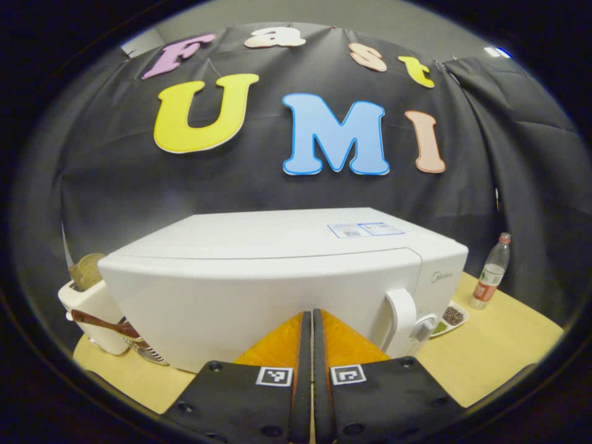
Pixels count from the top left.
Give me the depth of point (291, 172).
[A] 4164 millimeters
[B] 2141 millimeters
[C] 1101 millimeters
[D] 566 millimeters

D

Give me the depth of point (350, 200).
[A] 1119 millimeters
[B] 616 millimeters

B

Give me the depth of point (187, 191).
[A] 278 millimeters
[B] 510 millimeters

B

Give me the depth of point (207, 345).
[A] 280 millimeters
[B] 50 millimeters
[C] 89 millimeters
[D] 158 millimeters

D

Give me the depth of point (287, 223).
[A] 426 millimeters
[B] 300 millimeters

B

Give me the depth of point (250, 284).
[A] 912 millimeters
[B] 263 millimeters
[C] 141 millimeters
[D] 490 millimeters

C

